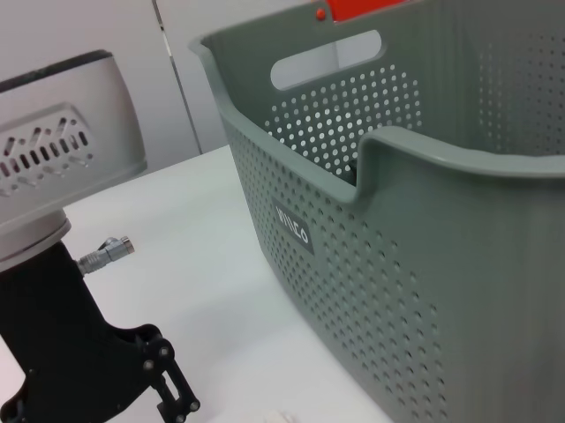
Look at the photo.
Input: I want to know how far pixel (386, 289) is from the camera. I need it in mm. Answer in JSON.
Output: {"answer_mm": 242}
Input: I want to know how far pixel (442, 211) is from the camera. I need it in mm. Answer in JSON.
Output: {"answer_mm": 177}
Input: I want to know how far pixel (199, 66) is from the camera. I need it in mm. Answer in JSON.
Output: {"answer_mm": 773}
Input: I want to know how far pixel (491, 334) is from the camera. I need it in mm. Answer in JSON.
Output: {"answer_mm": 189}
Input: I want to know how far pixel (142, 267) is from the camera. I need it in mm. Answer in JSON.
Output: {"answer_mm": 516}
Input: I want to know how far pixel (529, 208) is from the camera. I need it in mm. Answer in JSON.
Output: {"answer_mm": 151}
